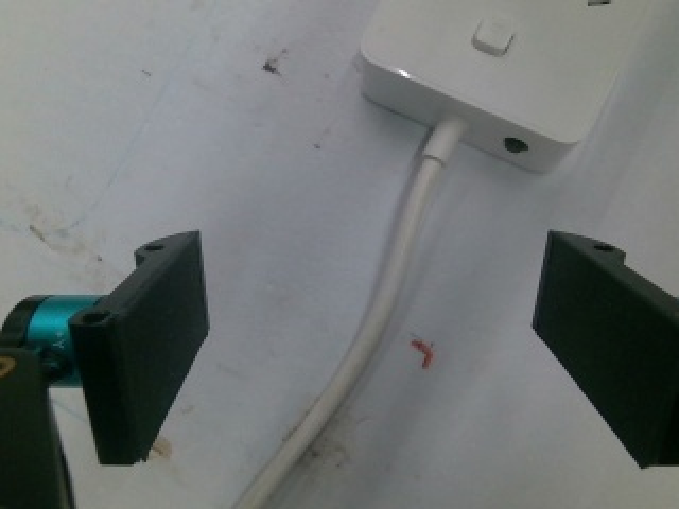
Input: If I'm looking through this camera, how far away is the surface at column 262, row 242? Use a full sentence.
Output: The distance from the camera to the surface at column 262, row 242 comes out to 0.19 metres.
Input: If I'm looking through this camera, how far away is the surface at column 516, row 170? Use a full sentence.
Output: The distance from the camera to the surface at column 516, row 170 comes out to 0.18 metres.
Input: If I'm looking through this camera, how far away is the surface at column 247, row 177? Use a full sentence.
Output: The distance from the camera to the surface at column 247, row 177 comes out to 0.19 metres.
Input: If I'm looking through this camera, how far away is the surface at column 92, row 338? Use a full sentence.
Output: The distance from the camera to the surface at column 92, row 338 comes out to 0.07 metres.
